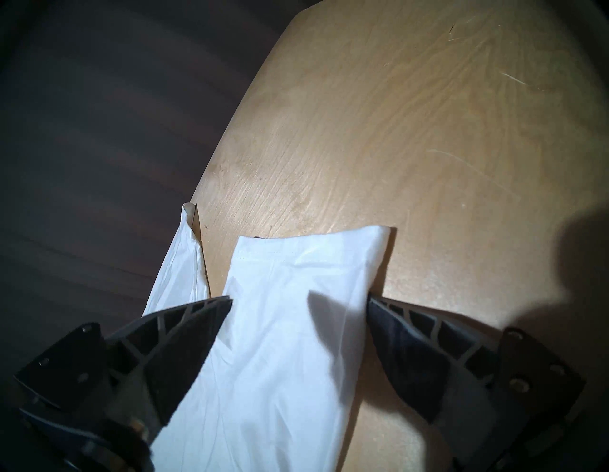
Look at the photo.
Prompt: closer one? the surface at [473, 252] / the surface at [202, 71]
Response: the surface at [473, 252]

Prompt: closer one? the surface at [397, 97] / the surface at [244, 356]
Response: the surface at [397, 97]

Prompt: closer one? the surface at [378, 404] / the surface at [278, 380]
Response: the surface at [378, 404]

Prompt: Distance from camera to the surface at [486, 141]: does it exceed 21 cm? Return a boolean.
Response: false

Prompt: Work out how far the surface at [486, 141] is from the surface at [473, 252].
Response: 5.4 cm

Prompt: How far is the surface at [278, 380] located from the surface at [202, 71]?
Response: 97.9 cm

